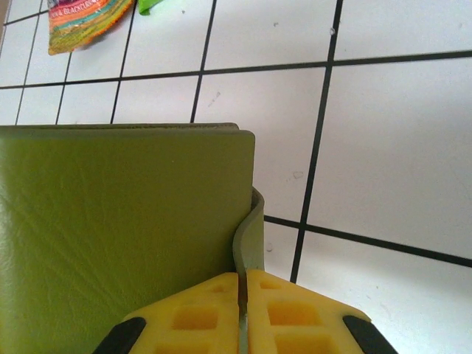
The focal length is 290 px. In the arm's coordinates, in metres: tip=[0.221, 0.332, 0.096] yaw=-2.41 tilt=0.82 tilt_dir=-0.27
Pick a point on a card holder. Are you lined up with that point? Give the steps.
Card holder: pixel (118, 214)
Spot straight below the gripper: (317, 265)
Offset right in the picture ≈ -0.010 m
Offset up in the picture ≈ 0.021 m
Picture right, in the arm's axes = (cos(yaw), sin(yaw)) = (cos(-2.41), sin(-2.41)) = (-0.744, -0.668)
Picture up, in the arm's axes = (-sin(yaw), cos(yaw)) = (0.668, -0.744)
Move = offset right · picture right + offset up · picture up = -0.010 · (-0.744, -0.668) + 0.021 · (0.668, -0.744) = (0.021, -0.009) m
Target = tip + move = (0.221, 0.332) + (0.021, -0.009) = (0.242, 0.323) m
Distance to move = √(0.021² + (-0.009)²) = 0.023 m
Lined up (within 0.02 m)? 0.023 ≥ 0.02, so no
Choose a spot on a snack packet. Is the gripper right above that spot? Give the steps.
Snack packet: pixel (82, 18)
Spot straight below the gripper: (317, 265)
Offset right in the picture ≈ -0.191 m
Offset up in the picture ≈ 0.220 m
Picture right, in the arm's axes = (cos(yaw), sin(yaw)) = (cos(-2.41), sin(-2.41)) = (-0.744, -0.668)
Picture up, in the arm's axes = (-sin(yaw), cos(yaw)) = (0.668, -0.744)
Move = offset right · picture right + offset up · picture up = -0.191 · (-0.744, -0.668) + 0.220 · (0.668, -0.744) = (0.289, -0.036) m
Target = tip + move = (0.221, 0.332) + (0.289, -0.036) = (0.510, 0.296) m
Distance to move = √(0.289² + (-0.036)²) = 0.291 m
Lined up (within 0.02 m)? 0.291 ≥ 0.02, so no
